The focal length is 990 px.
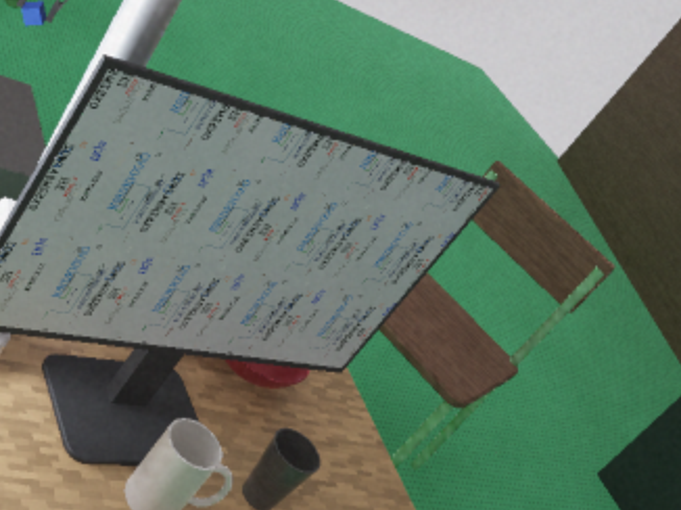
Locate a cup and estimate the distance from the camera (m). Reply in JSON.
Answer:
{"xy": [276, 473], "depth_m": 1.287}

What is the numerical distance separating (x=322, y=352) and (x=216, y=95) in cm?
51.8

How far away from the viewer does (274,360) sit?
4.462ft

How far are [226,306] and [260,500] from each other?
271 millimetres

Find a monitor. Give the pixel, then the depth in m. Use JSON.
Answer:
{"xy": [203, 247], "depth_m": 1.135}

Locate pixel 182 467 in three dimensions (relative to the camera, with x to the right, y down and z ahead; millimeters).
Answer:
(-182, 243, 1150)

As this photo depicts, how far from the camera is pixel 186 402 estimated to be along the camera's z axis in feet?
4.533

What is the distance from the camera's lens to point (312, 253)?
1230mm

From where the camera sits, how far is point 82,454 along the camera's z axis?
119.4 centimetres

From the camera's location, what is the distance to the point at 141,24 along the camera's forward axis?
102.0 centimetres

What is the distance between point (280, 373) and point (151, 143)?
2.154ft

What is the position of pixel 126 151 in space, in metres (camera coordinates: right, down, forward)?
(-0.217, -0.104, 0.982)

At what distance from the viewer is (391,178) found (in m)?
1.193

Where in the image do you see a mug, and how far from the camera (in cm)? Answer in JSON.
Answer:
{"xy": [174, 477], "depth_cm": 115.9}

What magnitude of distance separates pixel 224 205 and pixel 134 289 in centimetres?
14.8

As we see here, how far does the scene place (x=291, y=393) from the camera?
5.134 feet

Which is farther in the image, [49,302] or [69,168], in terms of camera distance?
[49,302]

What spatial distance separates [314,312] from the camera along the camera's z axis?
1.319 metres
